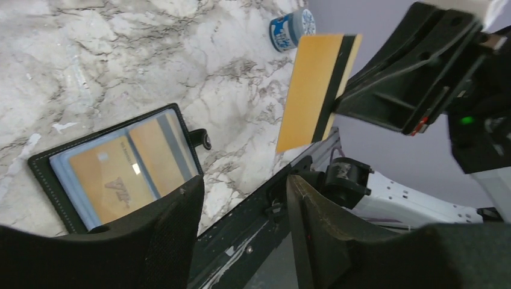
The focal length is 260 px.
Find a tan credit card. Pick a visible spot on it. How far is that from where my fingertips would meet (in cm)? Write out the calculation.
Where the fingertips would meet: at (245, 180), depth ≈ 14.9 cm
Tan credit card: at (105, 165), depth ≈ 24.1 cm
Forward = object depth − fingertip depth = 24.1 − 14.9 = 9.2 cm
Right of the fingertips ≈ -13.4 cm
Down from the fingertips ≈ -0.2 cm
Total distance = √(forward² + right² + down²) = √(9.2² + (-13.4)² + (-0.2)²) = 16.3 cm
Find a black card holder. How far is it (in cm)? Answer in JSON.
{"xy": [197, 138], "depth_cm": 33.7}
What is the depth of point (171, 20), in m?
0.319
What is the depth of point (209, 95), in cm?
36.8
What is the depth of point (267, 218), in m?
0.476
